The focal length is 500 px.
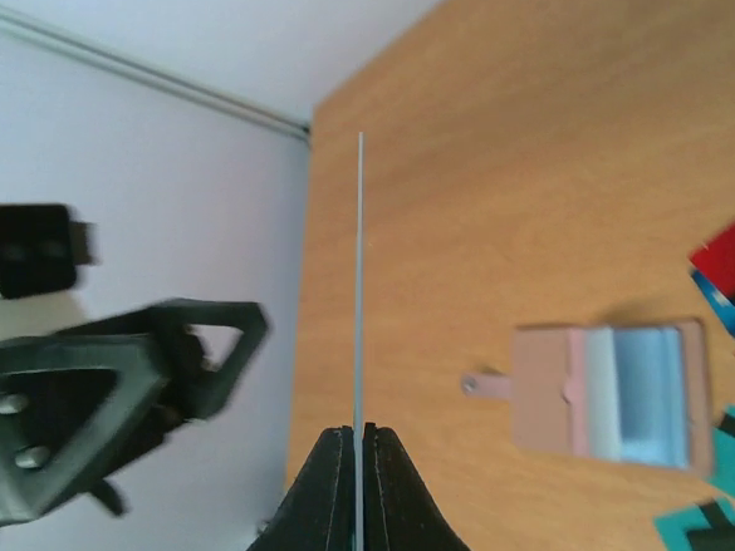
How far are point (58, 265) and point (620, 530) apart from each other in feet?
1.345

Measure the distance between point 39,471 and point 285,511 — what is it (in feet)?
0.510

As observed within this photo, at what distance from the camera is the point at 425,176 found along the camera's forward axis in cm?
62.3

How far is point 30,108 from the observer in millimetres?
709

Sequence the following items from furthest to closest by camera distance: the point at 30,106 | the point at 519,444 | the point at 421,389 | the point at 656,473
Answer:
the point at 30,106 > the point at 421,389 > the point at 519,444 > the point at 656,473

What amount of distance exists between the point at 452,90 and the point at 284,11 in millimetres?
276

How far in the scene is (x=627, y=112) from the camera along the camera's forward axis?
0.419 meters

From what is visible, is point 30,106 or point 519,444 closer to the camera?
point 519,444

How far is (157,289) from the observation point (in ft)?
2.557

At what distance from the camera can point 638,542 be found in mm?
355

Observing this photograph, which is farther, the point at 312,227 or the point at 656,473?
the point at 312,227

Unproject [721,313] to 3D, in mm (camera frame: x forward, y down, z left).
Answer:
(336, 25, -239)

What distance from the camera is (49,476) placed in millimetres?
169

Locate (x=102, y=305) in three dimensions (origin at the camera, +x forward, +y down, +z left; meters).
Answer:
(0.728, 0.045, 0.398)

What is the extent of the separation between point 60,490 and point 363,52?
74.1cm

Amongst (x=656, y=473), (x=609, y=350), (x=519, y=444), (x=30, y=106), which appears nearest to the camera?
(x=656, y=473)

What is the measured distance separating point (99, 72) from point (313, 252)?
44.7 cm

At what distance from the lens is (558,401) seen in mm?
424

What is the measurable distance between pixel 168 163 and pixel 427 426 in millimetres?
600

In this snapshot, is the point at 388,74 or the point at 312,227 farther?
the point at 312,227

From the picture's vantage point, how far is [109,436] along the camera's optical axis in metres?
0.165

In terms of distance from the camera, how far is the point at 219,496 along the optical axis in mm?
789

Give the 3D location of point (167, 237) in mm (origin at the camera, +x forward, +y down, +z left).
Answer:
(801, -62, 328)
